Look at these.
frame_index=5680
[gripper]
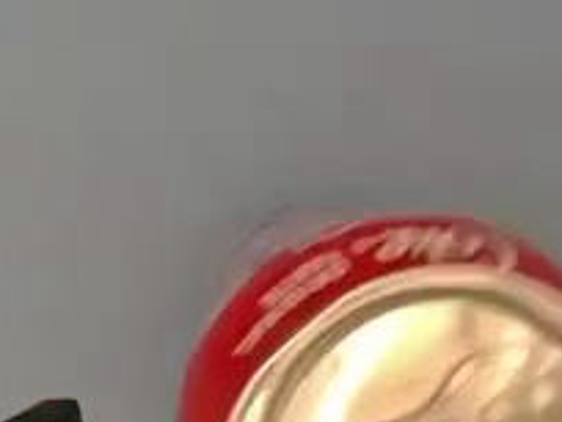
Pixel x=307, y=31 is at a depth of 22.2 cm.
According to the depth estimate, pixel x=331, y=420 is 10.0 cm from the camera.
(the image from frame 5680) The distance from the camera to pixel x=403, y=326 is 9.9 cm.
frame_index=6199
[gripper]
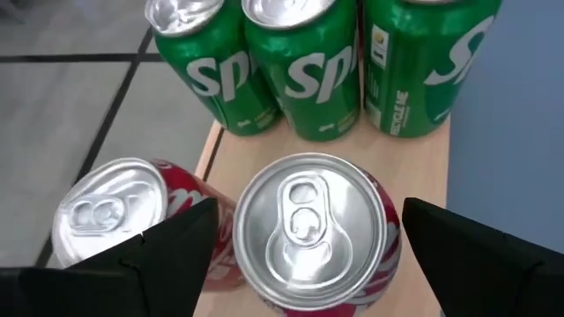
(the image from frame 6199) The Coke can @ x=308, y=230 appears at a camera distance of 9.1 cm.
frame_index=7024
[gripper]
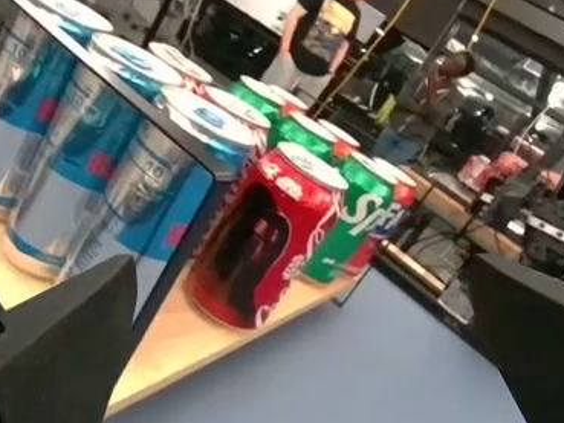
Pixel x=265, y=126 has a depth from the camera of 35.3 cm.
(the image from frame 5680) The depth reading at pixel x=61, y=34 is 21.6 cm.
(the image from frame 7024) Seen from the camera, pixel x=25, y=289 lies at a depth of 26.2 cm.
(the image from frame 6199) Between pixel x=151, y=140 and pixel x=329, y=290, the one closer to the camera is pixel x=329, y=290.
